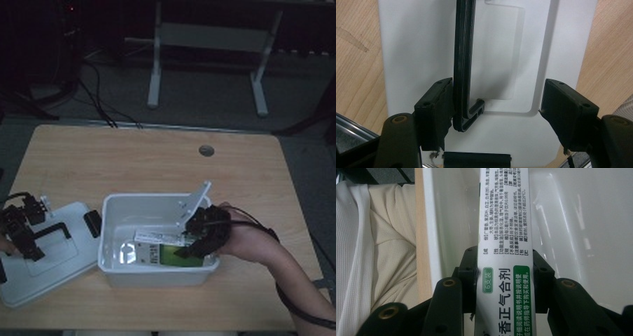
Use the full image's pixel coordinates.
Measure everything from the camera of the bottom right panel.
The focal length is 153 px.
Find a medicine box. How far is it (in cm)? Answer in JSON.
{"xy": [504, 238], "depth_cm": 8.1}
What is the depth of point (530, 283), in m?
0.075
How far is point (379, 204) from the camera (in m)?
0.311
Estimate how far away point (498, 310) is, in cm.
7.2
